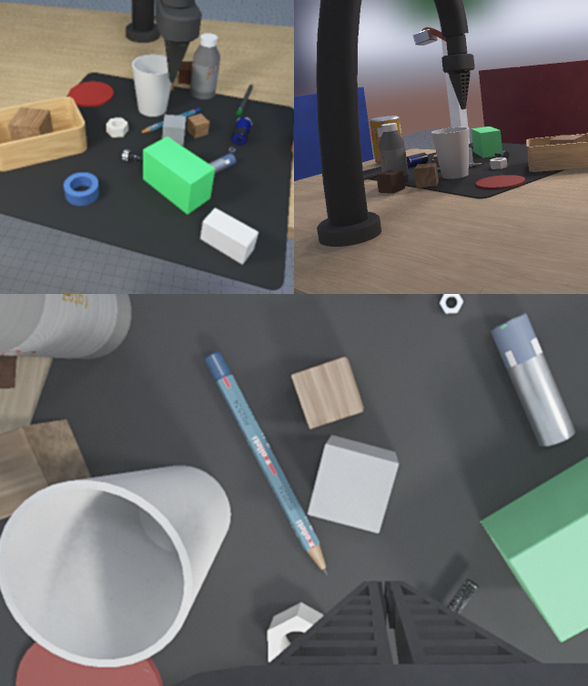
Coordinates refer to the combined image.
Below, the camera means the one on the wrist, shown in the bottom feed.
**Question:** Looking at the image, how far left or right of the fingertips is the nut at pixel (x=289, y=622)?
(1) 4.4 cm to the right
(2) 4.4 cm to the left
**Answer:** 2

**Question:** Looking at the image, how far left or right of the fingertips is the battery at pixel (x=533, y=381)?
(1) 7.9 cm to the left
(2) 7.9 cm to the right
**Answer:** 2

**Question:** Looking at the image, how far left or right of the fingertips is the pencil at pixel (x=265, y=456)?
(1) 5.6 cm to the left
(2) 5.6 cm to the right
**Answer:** 1

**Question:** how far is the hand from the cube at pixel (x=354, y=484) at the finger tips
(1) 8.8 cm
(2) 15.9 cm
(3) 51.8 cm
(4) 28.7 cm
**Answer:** 1

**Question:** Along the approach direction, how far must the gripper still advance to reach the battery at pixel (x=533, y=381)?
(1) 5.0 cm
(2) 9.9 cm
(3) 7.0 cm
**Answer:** 2

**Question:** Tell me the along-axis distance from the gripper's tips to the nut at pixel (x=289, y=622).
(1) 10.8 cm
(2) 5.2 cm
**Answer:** 1

